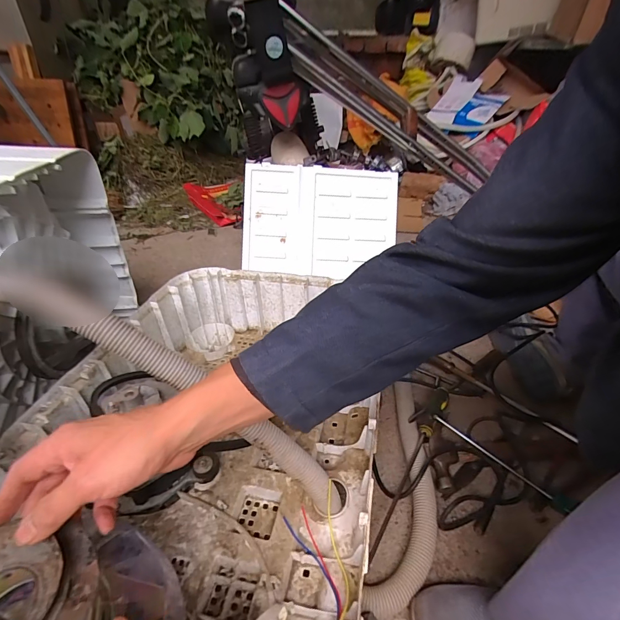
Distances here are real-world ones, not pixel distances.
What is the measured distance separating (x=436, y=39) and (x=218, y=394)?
7.058 ft

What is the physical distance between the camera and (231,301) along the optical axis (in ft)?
2.478

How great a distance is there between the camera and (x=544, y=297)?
0.271 meters

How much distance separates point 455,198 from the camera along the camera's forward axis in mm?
1405

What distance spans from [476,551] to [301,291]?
1.631 ft

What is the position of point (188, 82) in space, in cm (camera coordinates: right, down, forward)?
(-46.8, -88.0, 139.8)

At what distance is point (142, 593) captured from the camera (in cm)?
33.3

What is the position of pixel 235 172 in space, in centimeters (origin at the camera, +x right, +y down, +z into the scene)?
(-34.2, -63.2, 166.8)

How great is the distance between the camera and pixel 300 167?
820 mm

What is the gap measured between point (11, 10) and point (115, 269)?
1125 mm

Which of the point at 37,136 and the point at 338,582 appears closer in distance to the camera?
the point at 338,582

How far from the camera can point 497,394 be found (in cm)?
68.3

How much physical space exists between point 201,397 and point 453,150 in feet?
2.852

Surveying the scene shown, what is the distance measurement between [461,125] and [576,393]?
1.285 m

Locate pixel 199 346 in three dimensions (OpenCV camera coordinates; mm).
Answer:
(-236, 77, 774)

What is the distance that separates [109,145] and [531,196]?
1.600 metres

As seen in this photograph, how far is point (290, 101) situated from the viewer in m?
0.721

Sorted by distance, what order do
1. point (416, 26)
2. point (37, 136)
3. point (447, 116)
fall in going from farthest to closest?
point (416, 26), point (447, 116), point (37, 136)

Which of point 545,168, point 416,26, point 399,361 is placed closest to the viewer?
point 545,168

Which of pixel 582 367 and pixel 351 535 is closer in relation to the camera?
pixel 351 535

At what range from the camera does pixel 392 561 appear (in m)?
0.497

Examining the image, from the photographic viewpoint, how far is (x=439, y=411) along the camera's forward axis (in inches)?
24.89
